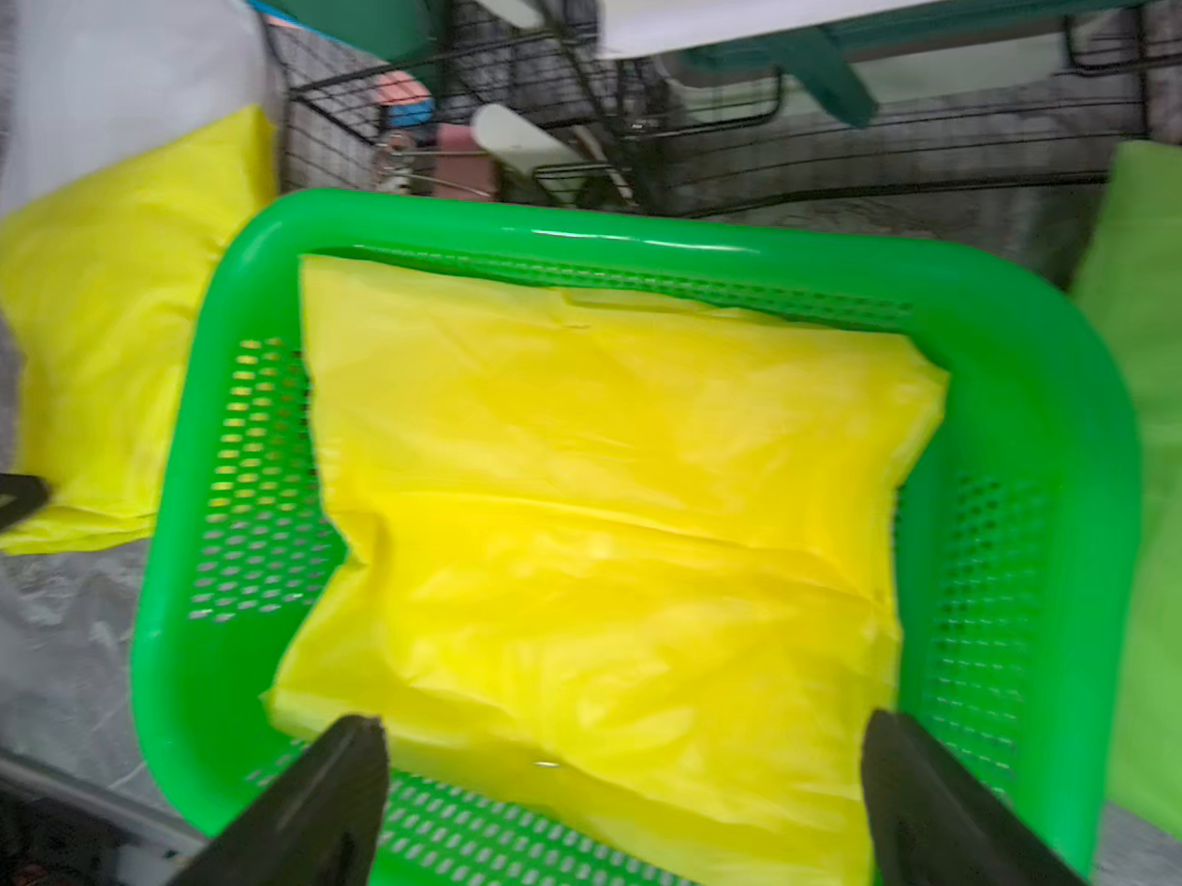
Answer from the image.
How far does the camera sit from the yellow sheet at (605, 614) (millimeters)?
266 mm

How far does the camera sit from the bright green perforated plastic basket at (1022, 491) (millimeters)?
211 mm

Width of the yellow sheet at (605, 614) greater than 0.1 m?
Yes

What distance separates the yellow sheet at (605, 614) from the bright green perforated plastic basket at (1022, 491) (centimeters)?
16.6 cm

